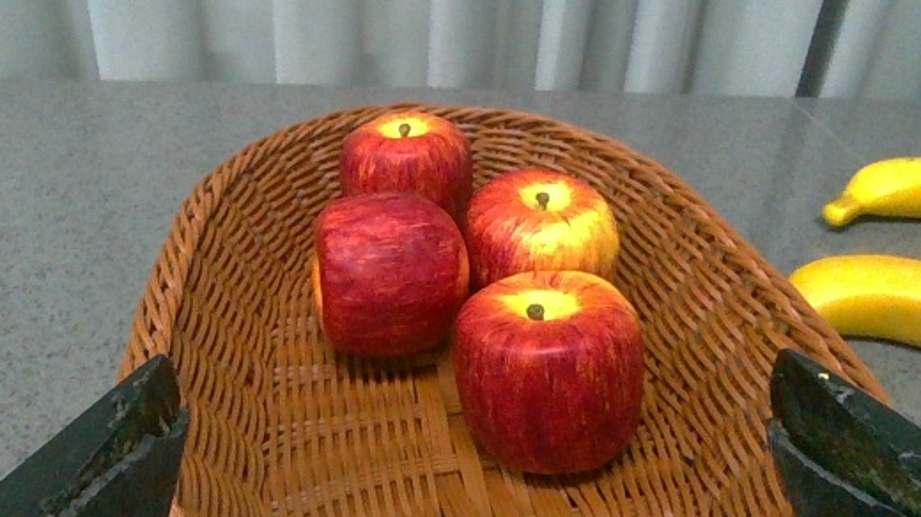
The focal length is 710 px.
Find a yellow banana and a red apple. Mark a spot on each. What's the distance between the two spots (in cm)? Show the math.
Yellow banana: pixel (907, 186), depth ≈ 43.3 cm
Red apple: pixel (546, 340), depth ≈ 23.1 cm
Difference in the image plane ≈ 27.3 cm
Depth difference = 43.3 - 23.1 = 20.2 cm
Straight-line distance = √(difference in the image plane² + depth difference²) = √(27.3² + 20.2²) = 34.0 cm
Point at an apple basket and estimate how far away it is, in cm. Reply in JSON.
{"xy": [340, 500], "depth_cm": 24.5}
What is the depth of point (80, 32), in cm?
67.9
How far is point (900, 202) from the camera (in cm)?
43.6
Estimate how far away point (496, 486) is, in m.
0.253
